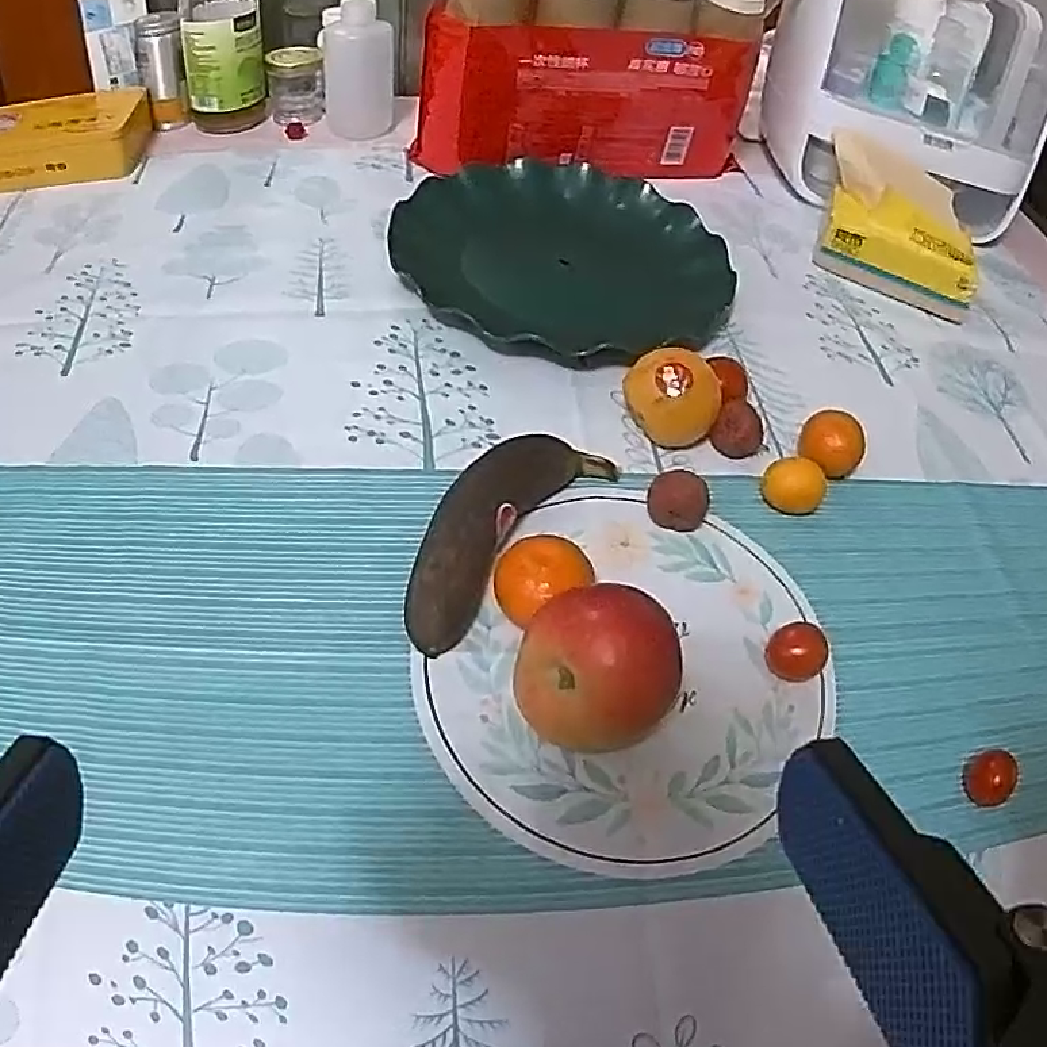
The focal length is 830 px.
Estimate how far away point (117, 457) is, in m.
0.444
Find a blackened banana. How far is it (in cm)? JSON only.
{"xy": [474, 557], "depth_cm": 37.7}
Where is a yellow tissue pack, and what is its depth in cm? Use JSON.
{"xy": [897, 242], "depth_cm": 54.7}
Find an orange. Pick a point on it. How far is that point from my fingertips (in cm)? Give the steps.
Where the fingertips would meet: at (418, 727), depth ~ 13.1 cm
Orange: at (541, 575), depth ~ 36.1 cm
Ahead = object depth - fingertip depth = 36.1 - 13.1 = 23.0 cm
Right of the fingertips ~ 5.4 cm
Down from the fingertips ~ -0.6 cm
Straight-line distance = sqrt(ahead**2 + right**2 + down**2) = sqrt(23.0**2 + 5.4**2 + (-0.6)**2) = 23.6 cm
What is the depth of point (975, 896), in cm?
6.8
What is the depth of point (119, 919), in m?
0.288
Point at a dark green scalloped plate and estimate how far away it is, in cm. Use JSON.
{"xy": [559, 256], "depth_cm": 56.9}
